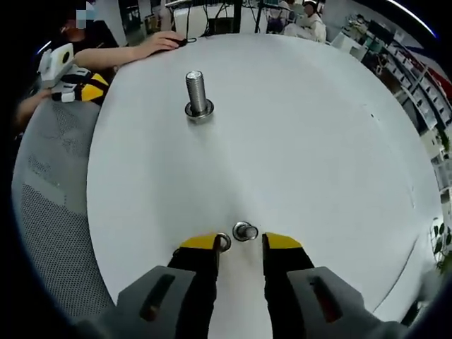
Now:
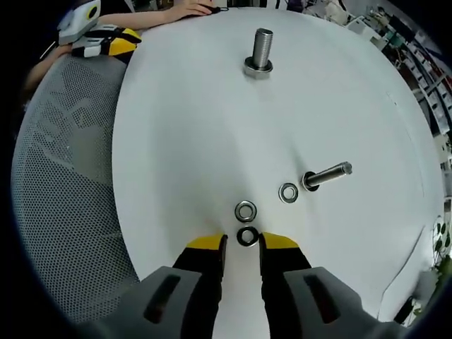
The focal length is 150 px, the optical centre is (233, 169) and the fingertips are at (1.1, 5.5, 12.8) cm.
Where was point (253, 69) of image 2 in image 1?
[193, 115]
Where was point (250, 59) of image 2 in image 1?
[189, 105]
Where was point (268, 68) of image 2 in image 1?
[208, 111]
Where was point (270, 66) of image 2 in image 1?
[210, 107]
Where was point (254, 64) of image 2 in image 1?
[194, 110]
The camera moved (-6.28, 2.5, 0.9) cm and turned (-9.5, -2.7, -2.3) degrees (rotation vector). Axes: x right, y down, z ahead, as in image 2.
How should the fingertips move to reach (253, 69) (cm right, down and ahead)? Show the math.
Same point in image 1: (193, 115)
Lens distortion: too large to triangulate
Depth by eye ≈ 15.2 cm
Right of the camera ≈ 2.4 cm
Down from the camera ≈ -12.1 cm
Offset = (right, down, depth) − fingertips = (2.4, -12.1, 15.2) − (1.1, 5.5, 12.8) = (1.3, -17.6, 2.4) cm
Between the fingers? no
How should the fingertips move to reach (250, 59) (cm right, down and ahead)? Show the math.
Same point in image 1: (189, 105)
Lens distortion: too large to triangulate
Depth by eye ≈ 15.2 cm
Right of the camera ≈ 2.1 cm
Down from the camera ≈ -13.9 cm
Offset = (right, down, depth) − fingertips = (2.1, -13.9, 15.2) − (1.1, 5.5, 12.8) = (1.0, -19.4, 2.4) cm
Between the fingers? no
